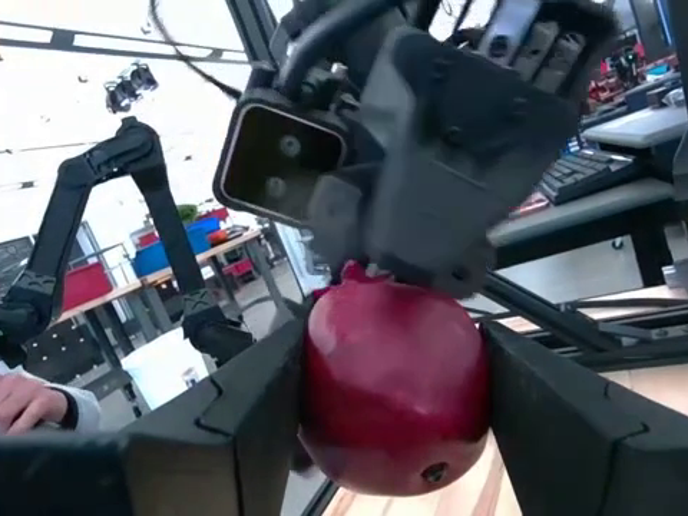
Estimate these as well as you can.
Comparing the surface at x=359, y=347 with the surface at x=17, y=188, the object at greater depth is the surface at x=17, y=188.
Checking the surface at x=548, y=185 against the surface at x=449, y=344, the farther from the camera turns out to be the surface at x=548, y=185.
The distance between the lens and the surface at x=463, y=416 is eighty-seven millimetres.
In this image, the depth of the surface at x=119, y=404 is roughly three thousand three hundred ten millimetres.
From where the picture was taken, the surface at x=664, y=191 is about six hundred eighty-one millimetres away.
